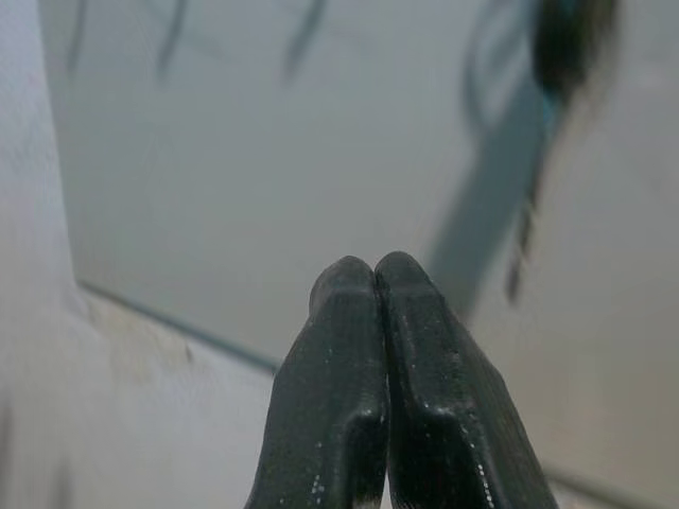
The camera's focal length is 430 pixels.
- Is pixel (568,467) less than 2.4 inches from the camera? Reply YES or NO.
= NO
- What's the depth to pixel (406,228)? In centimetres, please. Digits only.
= 13.9
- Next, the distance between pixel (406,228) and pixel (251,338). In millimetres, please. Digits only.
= 94
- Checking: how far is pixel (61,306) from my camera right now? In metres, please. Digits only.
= 0.280
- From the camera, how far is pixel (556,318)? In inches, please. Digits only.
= 4.7
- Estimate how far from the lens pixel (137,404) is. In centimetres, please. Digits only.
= 26.0
